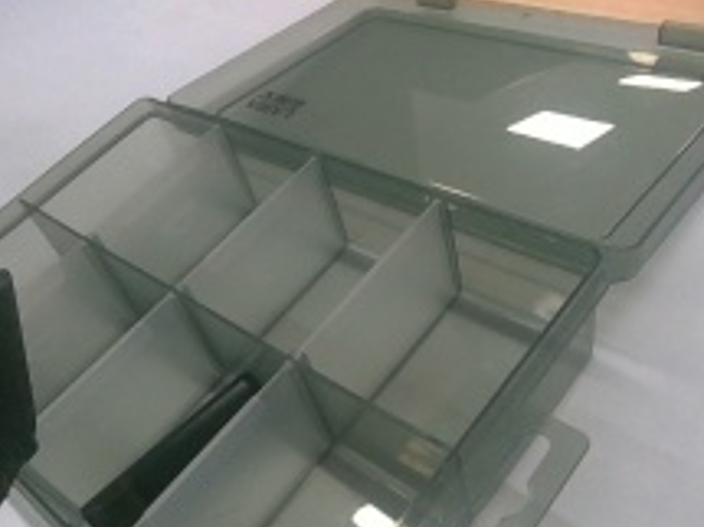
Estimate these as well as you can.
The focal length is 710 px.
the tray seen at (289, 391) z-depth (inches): 7
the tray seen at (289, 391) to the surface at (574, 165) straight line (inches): 5
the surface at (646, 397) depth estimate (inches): 8
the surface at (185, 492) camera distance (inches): 6
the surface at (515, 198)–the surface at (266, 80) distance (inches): 5
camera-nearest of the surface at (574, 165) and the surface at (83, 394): surface at (83, 394)
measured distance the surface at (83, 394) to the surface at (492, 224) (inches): 5
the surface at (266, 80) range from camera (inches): 13
